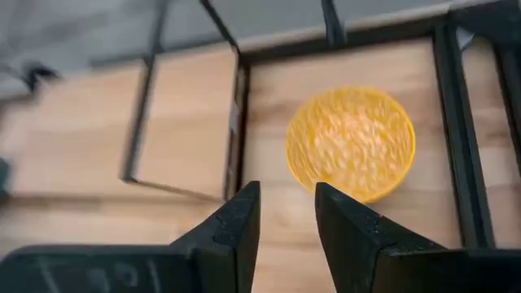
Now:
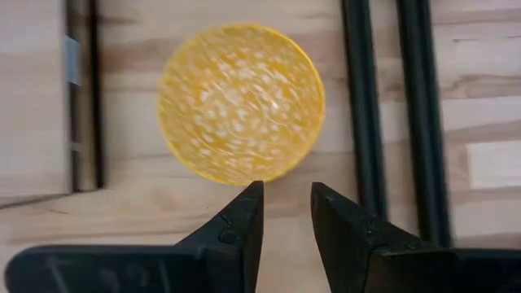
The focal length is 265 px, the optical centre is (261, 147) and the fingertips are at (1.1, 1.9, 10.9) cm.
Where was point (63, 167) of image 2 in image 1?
[221, 183]
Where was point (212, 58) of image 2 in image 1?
[324, 112]
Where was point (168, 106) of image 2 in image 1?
[293, 145]
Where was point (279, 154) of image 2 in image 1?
[375, 187]
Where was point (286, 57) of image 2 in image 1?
[383, 109]
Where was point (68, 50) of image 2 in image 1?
[233, 110]
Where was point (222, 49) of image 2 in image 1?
[332, 105]
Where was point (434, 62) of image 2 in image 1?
out of view
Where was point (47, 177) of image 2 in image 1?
[203, 187]
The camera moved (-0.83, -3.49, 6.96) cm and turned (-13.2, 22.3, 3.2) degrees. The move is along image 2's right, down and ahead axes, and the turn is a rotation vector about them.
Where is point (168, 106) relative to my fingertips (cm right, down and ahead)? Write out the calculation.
Match in image 1: (293, 145)
Lens distortion: small
Corrected for the turn = (293, 145) rotated by (13.2, -22.3, -3.2) degrees = (185, 82)
Parallax in y = 82 - 106 = -24 px
Pixels from centre = 82 - 147 = -65 px
Depth = (focal length * move down - pixels from centre * move ahead) / parallax = (265 * (-3.49) - (-65) * 6.96) / (-24) = (-924.85 - (-452.4)) / (-24) = -472.45 / (-24) = 19.7 cm
Right of the camera = (x - centre x) * depth / focal length = (168 - 261) * 19.7 / 265 = -6.9 cm
Down from the camera = (y - centre y) * depth / focal length = (106 - 147) * 19.7 / 265 = -3.0 cm
From the fingertips = (right, down, depth) - fingertips = (-6.9, -3.0, 19.7) - (1.1, 1.9, 10.9) = (-8.0, -4.9, 8.8) cm
Would closing now pinch that exact spot? no
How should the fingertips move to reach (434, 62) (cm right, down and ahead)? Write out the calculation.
Match in image 1: out of view, so can't triangulate
Depth ~ 23.2 cm
Right of the camera ~ 15.3 cm
Down from the camera ~ -7.6 cm
From the fingertips = (right, down, depth) - fingertips = (15.3, -7.6, 23.2) - (1.1, 1.9, 10.9) = (14.2, -9.5, 12.3) cm
Would closing now pinch that exact spot? no
